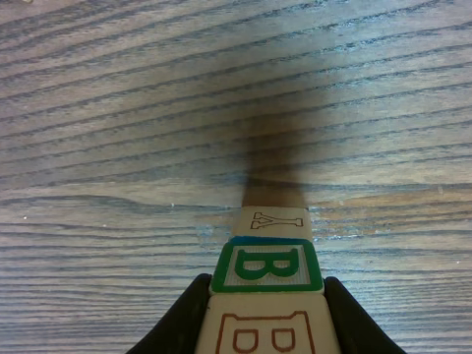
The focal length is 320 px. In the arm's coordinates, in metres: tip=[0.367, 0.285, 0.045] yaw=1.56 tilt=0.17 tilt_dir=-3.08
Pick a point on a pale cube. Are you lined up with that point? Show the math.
Pale cube: at (271, 332)
Where the gripper would land: (279, 225)
Offset right in the picture ≈ -0.001 m
Offset up in the picture ≈ 0.007 m (measured parallel to the ground, though from here the point appears below the landing spot)
Picture right, in the arm's axes = (cos(yaw), sin(yaw)) = (cos(1.56), sin(1.56)) = (0.011, 1.000)
Picture up, in the arm's axes = (-sin(yaw), cos(yaw)) = (-1.000, 0.011)
Move = offset right · picture right + offset up · picture up = -0.001 · (0.011, 1.000) + 0.007 · (-1.000, 0.011) = (-0.007, -0.001) m
Target = tip + move = (0.367, 0.285) + (-0.007, -0.001) = (0.360, 0.284) m
Distance to move = √((-0.007)² + (-0.001)²) = 0.007 m
Lined up (within 0.02 m)? 0.007 < 0.02, so yes
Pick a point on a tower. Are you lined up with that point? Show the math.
Tower: at (265, 267)
Where the gripper would land: (279, 225)
Offset right in the picture ≈ -0.003 m
Offset up in the picture ≈ 0.010 m (measured parallel to the ground, though from here the point appears below the landing spot)
Picture right, in the arm's axes = (cos(yaw), sin(yaw)) = (cos(1.56), sin(1.56)) = (0.011, 1.000)
Picture up, in the arm's axes = (-sin(yaw), cos(yaw)) = (-1.000, 0.011)
Move = offset right · picture right + offset up · picture up = -0.003 · (0.011, 1.000) + 0.010 · (-1.000, 0.011) = (-0.010, -0.003) m
Target = tip + move = (0.367, 0.285) + (-0.010, -0.003) = (0.357, 0.282) m
Distance to move = √((-0.010)² + (-0.003)²) = 0.010 m
Lined up (within 0.02 m)? 0.010 < 0.02, so yes
